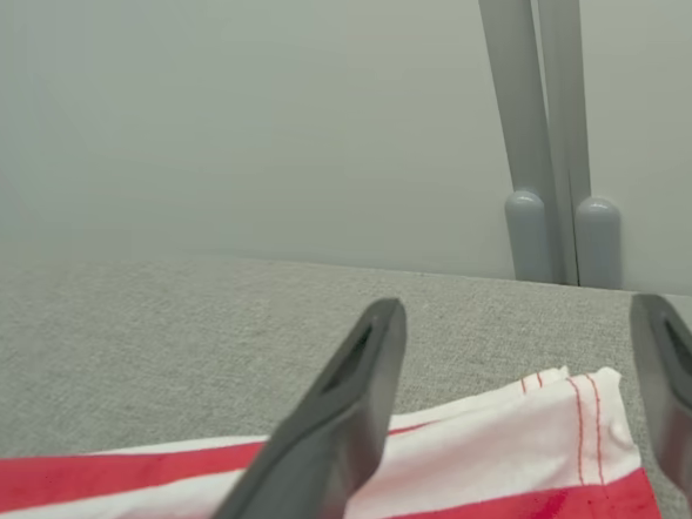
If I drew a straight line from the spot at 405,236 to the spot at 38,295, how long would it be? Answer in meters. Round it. The direct distance between the spot at 405,236 and the spot at 38,295 works out to 0.34 m.
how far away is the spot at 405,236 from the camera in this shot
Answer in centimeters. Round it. The distance between the lens and the spot at 405,236 is 61 cm.
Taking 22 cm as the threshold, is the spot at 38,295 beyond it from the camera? Yes.
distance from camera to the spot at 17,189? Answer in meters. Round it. From the viewpoint of this photo, the spot at 17,189 is 0.89 m away.
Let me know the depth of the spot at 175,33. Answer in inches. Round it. Measured from the camera, the spot at 175,33 is 23 in away.
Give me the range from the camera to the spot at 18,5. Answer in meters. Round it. The estimated depth of the spot at 18,5 from the camera is 0.66 m.
